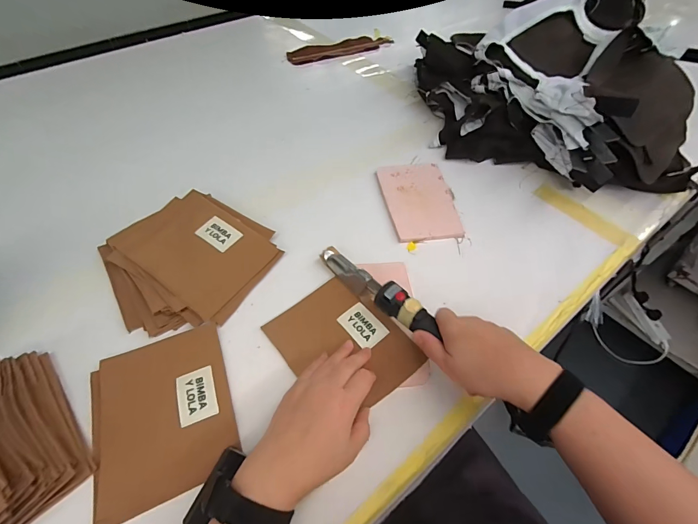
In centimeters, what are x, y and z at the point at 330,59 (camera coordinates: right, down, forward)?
(-5.1, -55.3, 95.7)

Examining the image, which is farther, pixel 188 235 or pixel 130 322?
pixel 188 235

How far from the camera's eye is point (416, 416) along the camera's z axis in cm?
39.4

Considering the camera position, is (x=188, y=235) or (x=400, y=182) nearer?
(x=188, y=235)

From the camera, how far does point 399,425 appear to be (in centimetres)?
39.0

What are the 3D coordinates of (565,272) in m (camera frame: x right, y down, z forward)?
(0.317, 0.016, 0.512)

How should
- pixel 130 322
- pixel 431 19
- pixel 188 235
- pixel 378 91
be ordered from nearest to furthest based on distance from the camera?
pixel 130 322, pixel 188 235, pixel 378 91, pixel 431 19

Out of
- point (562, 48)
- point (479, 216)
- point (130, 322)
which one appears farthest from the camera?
point (562, 48)

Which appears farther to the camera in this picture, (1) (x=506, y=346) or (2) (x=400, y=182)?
(2) (x=400, y=182)

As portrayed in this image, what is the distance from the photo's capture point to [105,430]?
382 mm

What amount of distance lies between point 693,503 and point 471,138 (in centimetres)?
57.3

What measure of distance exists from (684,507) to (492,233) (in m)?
0.38

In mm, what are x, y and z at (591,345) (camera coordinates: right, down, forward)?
(870, 299, 1256)

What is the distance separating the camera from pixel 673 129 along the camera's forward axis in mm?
621

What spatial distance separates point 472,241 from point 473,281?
7.9cm

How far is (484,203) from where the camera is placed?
0.60 meters

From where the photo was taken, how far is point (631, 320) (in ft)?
3.73

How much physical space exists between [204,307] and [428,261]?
32.1 cm

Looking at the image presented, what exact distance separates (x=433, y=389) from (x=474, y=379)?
0.288 ft

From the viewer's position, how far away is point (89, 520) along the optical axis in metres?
0.34

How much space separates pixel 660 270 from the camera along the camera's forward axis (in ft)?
3.92

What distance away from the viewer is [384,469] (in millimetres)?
369

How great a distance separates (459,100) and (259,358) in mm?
617
